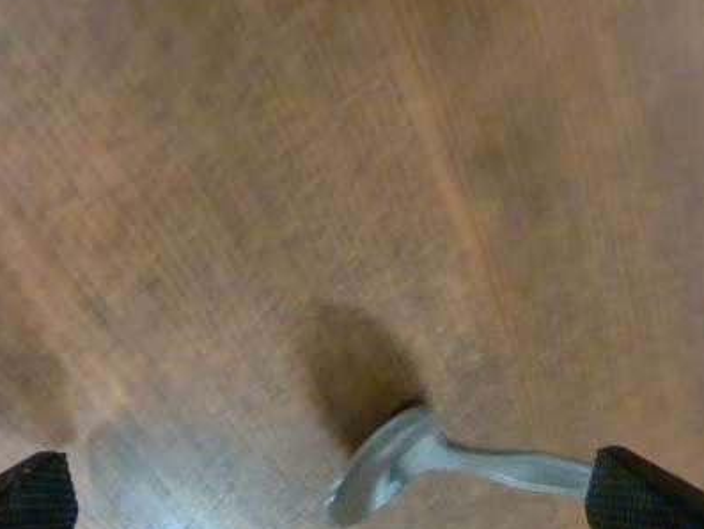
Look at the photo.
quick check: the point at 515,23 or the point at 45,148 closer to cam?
the point at 45,148

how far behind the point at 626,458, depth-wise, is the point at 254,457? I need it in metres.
0.031m

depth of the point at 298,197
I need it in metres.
0.107m

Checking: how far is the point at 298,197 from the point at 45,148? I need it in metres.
0.043m

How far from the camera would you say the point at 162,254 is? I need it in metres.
0.099m

